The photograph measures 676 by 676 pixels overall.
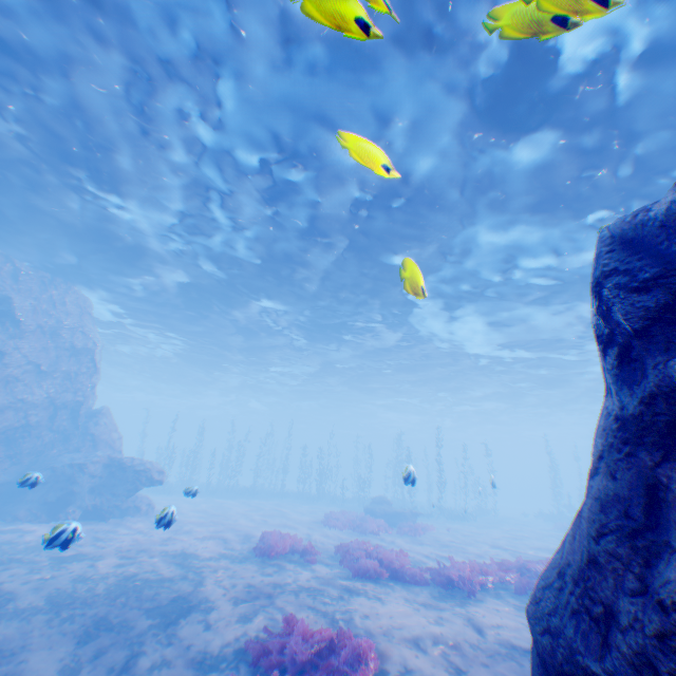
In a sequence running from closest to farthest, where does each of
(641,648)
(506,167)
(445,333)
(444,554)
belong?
(641,648) < (506,167) < (444,554) < (445,333)

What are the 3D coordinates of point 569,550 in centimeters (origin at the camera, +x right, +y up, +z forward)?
(258, -237, 376)

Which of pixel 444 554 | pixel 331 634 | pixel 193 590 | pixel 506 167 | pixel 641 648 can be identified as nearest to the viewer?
pixel 641 648

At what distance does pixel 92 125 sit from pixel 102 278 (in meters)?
11.7

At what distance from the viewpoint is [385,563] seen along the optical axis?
11.7 meters

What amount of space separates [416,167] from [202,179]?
7.67 metres

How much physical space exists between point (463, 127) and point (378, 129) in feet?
8.00

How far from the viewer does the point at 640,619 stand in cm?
259

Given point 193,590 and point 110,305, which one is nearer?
point 193,590

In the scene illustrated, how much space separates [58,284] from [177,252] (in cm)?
943

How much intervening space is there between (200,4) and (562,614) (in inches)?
488

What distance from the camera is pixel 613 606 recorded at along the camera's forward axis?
2.88m

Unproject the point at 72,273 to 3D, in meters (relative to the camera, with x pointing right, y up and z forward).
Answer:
(-15.50, 3.79, 19.72)

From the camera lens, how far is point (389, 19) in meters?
7.62

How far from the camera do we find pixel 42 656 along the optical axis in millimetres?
6508

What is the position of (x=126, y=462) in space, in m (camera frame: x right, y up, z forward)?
(-11.39, -6.67, 18.17)

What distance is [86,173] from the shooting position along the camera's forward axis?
1255cm

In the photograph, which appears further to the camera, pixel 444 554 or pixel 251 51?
pixel 444 554

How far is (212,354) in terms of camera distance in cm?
3266

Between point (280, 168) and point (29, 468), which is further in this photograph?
point (29, 468)

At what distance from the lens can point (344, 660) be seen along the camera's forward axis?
5887 millimetres

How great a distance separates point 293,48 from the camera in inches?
326

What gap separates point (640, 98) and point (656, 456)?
10481 mm
